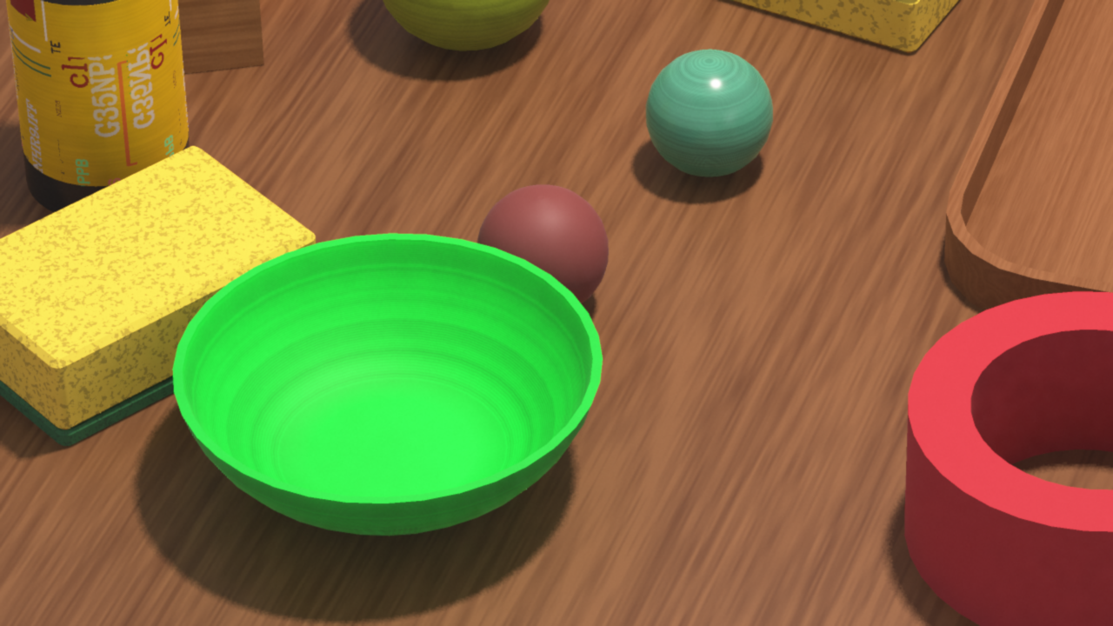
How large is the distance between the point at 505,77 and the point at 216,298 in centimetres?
19.7

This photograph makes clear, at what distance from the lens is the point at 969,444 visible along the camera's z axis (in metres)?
1.450

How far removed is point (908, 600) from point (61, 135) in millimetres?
336

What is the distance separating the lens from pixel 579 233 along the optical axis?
61.25 inches

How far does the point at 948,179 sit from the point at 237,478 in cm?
29.7

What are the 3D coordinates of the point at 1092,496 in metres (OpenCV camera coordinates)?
(0.158, 0.054, 1.430)

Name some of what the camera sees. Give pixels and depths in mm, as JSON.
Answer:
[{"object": "sponge", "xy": [124, 288], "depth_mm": 1541}]

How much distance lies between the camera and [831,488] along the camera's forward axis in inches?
59.44

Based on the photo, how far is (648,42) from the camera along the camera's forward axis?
170.0 centimetres

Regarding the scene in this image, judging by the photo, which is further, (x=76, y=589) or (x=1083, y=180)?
(x=1083, y=180)

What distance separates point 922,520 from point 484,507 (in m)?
0.132

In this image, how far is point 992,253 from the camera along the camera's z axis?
5.146 ft

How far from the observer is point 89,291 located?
1.540m

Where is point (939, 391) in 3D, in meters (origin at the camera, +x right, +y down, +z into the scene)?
(0.116, 0.024, 1.470)

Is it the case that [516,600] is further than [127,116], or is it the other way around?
[127,116]

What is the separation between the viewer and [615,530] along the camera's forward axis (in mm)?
1496

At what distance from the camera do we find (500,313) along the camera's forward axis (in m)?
1.545
